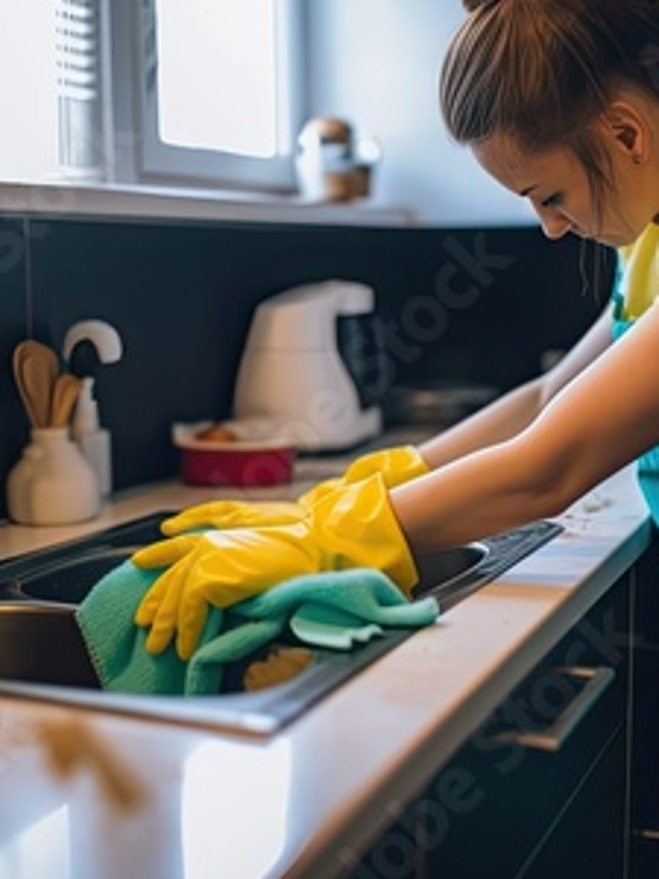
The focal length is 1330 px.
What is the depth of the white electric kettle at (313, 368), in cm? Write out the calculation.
Opposite edges: (306, 284), (306, 452)
Actual size: about 25.9 cm
Size in the image = 452 - 284 = 168 px
Depth = focal length * actual size / size in the image = 1330 * 25.9 / 168 = 205.0 cm
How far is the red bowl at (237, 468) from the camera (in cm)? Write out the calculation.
Opposite edges: (179, 466), (294, 466)
Actual size: about 15.8 cm
Size in the image = 294 - 179 = 115 px
Depth = focal length * actual size / size in the image = 1330 * 15.8 / 115 = 182.7 cm
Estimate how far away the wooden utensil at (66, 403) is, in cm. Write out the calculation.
Opposite edges: (72, 374), (54, 427)
Actual size: about 6.8 cm
Size in the image = sqrt((72 - 54)^2 + (427 - 374)^2) = 56 px
Depth = focal length * actual size / size in the image = 1330 * 6.8 / 56 = 161.5 cm
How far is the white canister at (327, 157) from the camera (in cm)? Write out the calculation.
Opposite edges: (324, 116), (324, 202)
Actual size: about 14.9 cm
Size in the image = 202 - 116 = 86 px
Depth = focal length * actual size / size in the image = 1330 * 14.9 / 86 = 230.4 cm
